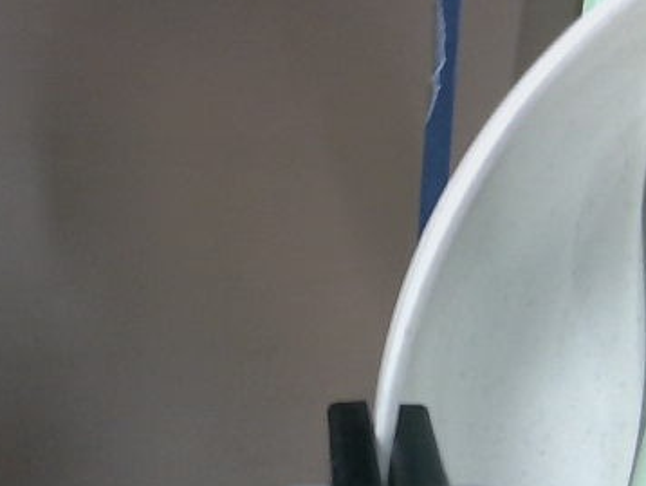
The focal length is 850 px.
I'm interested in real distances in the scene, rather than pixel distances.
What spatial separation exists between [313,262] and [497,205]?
0.101 metres

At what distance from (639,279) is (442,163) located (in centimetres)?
9.7

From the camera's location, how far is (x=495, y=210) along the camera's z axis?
0.166 metres

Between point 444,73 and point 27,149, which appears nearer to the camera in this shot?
point 27,149

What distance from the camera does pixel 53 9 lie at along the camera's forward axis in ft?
0.718

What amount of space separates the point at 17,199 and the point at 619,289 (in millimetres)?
153

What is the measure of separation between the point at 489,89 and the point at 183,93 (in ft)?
0.321

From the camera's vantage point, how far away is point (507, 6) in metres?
0.265

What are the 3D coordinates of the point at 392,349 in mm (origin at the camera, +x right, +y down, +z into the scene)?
(13, 20, 156)

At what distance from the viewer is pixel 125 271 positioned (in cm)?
23.8

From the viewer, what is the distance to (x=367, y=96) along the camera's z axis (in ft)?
0.833

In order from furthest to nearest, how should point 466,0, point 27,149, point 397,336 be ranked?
1. point 466,0
2. point 27,149
3. point 397,336

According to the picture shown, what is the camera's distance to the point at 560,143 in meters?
0.166

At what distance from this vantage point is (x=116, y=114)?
0.229 meters

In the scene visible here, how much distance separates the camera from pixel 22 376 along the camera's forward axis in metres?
0.233

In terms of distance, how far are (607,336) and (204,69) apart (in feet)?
0.420

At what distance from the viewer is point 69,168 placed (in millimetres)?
228

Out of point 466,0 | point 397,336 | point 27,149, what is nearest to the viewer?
point 397,336

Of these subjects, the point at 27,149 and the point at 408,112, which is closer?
the point at 27,149

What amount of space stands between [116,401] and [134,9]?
0.110 metres

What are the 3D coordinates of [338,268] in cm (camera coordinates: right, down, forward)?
(0.5, 0.8, 26.1)

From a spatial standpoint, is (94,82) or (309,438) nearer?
(94,82)

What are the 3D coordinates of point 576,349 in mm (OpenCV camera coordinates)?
(55, 23, 182)
